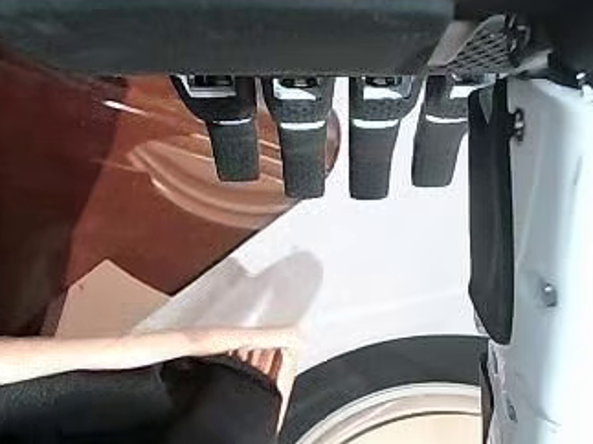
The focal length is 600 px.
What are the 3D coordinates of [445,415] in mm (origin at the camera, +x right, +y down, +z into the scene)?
(109, 143, 422)

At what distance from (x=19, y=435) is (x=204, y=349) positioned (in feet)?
0.22

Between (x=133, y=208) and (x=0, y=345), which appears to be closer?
(x=0, y=345)

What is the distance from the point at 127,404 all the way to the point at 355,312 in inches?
29.49

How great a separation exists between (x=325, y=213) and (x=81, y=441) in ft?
2.12

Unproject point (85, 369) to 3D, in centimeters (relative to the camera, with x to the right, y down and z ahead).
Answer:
(-6.4, 4.5, 18.3)

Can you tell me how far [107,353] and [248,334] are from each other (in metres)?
0.06

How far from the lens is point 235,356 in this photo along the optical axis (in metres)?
0.24

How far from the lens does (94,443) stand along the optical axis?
0.19 metres

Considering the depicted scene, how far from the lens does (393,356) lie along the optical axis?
0.52 m

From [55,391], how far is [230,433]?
0.07 meters

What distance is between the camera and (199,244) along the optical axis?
13.16 inches

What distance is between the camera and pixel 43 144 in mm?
252

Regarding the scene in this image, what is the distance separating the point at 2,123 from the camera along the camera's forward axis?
238 mm

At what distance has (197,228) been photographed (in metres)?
0.33

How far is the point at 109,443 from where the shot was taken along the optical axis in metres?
0.20

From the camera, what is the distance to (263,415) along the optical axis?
239mm

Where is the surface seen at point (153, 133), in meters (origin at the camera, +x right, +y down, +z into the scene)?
(-0.064, -0.040, 0.271)

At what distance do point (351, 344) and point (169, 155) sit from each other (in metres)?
0.72
